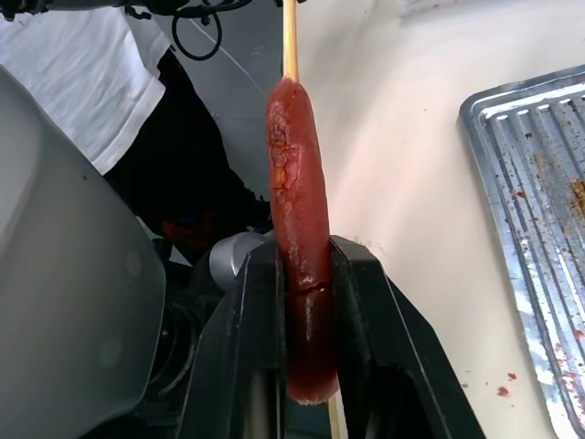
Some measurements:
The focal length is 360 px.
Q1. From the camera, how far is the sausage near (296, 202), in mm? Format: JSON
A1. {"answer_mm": 85}

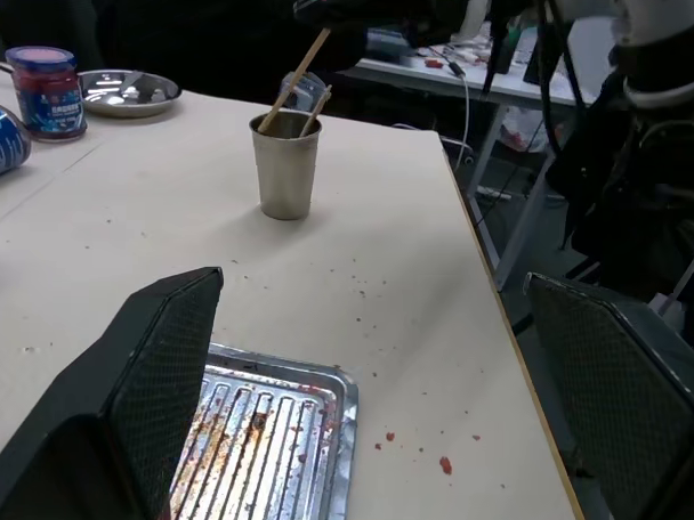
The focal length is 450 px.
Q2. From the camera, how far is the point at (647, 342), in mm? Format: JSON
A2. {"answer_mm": 68}

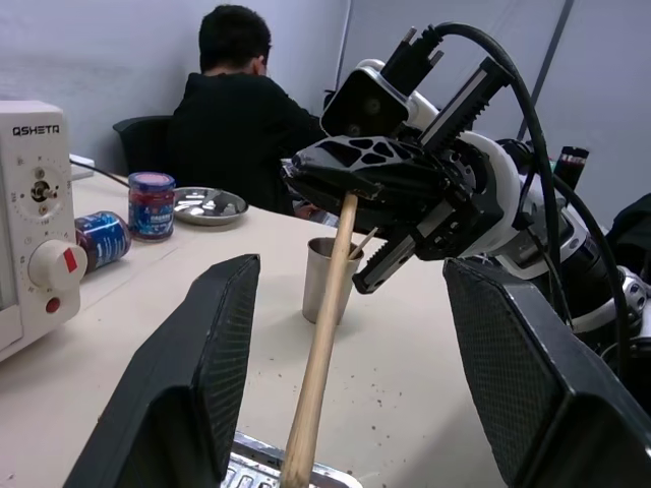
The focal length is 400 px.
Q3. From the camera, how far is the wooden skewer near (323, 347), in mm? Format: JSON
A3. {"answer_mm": 99}

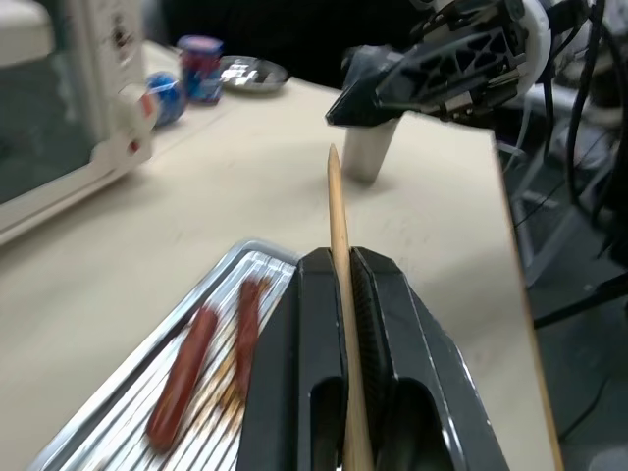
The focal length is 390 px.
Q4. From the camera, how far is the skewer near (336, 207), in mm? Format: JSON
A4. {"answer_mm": 116}

